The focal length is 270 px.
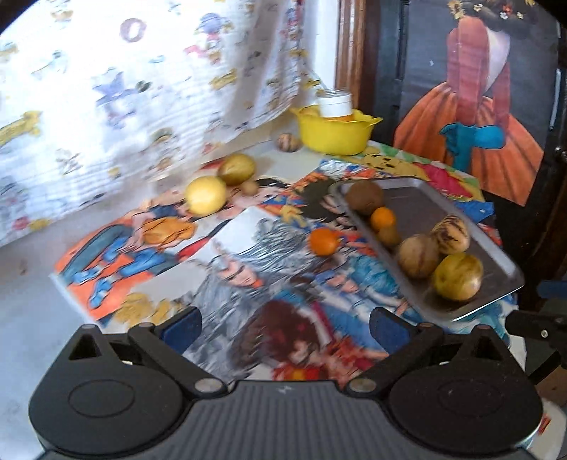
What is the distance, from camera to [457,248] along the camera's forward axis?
0.827 feet

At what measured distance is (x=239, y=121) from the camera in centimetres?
44.9

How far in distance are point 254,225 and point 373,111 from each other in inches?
30.41

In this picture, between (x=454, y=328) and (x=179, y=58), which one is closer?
(x=454, y=328)

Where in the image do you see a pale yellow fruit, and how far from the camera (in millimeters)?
(205, 195), 329 millimeters

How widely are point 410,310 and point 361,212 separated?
166 mm

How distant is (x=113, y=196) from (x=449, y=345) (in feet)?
1.28

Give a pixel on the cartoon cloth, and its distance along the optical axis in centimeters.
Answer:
[248,283], 25.3 centimeters

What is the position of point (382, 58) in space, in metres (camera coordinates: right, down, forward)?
(0.334, -0.649, 0.694)

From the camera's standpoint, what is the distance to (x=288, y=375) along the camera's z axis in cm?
16.6

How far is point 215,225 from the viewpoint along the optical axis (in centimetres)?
33.7

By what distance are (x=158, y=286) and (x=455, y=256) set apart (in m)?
0.30

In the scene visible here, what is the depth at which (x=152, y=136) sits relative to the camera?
272 millimetres

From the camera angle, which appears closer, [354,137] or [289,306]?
[289,306]

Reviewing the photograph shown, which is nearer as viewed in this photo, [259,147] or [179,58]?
[179,58]

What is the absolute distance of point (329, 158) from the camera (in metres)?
0.58

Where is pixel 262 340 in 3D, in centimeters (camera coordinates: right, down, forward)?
(-1.8, 7.3, 19.0)

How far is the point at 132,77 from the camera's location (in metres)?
0.21

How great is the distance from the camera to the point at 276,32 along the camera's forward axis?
41.5cm
